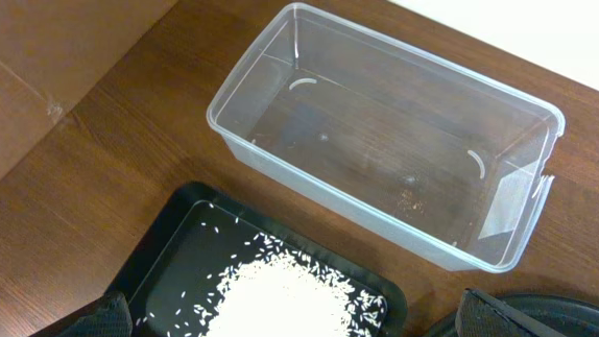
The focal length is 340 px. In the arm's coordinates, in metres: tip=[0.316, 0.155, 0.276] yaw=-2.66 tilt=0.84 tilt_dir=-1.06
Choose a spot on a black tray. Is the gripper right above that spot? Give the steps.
Black tray: pixel (183, 249)
Spot straight below the gripper: (301, 319)
Offset right in the picture ≈ -0.136 m
Offset up in the picture ≈ 0.073 m
Picture right, in the arm's axes = (cos(yaw), sin(yaw)) = (cos(-2.66), sin(-2.66)) = (-0.886, -0.463)
Picture up, in the arm's axes = (-sin(yaw), cos(yaw)) = (0.463, -0.886)
Move = offset right × picture right + offset up × picture up = -0.136 × (-0.886, -0.463) + 0.073 × (0.463, -0.886) = (0.154, -0.002) m
New position = tip + move = (0.316, 0.155) + (0.154, -0.002) = (0.470, 0.153) m
Distance to move = √(0.154² + (-0.002)²) = 0.154 m
Lined up (within 0.02 m)? 0.154 ≥ 0.02, so no
